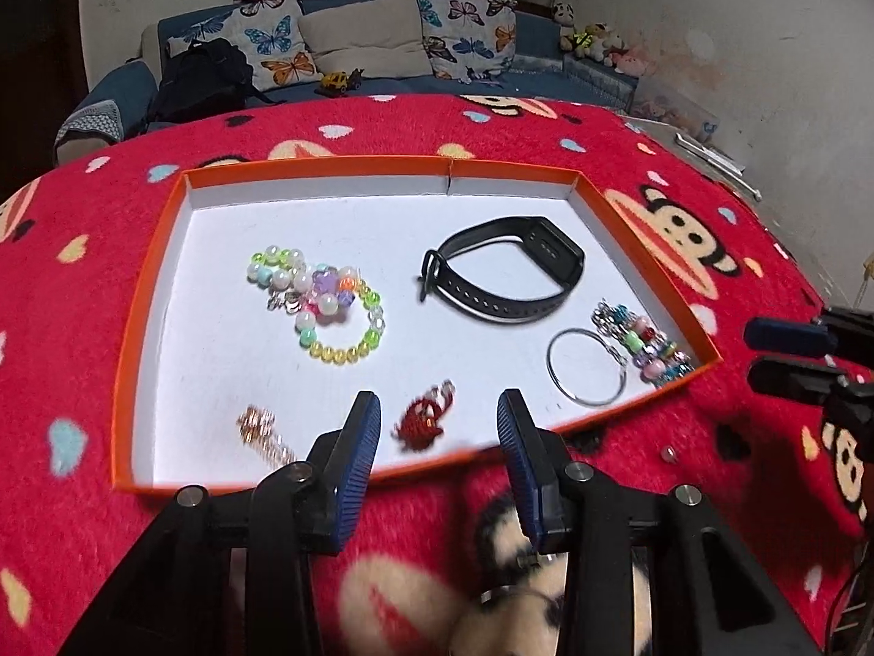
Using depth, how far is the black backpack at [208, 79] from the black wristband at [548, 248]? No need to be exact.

Estimated: 131cm.

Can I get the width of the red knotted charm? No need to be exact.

2cm

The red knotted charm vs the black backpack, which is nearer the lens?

The red knotted charm sits closer.

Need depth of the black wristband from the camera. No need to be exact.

About 23cm.

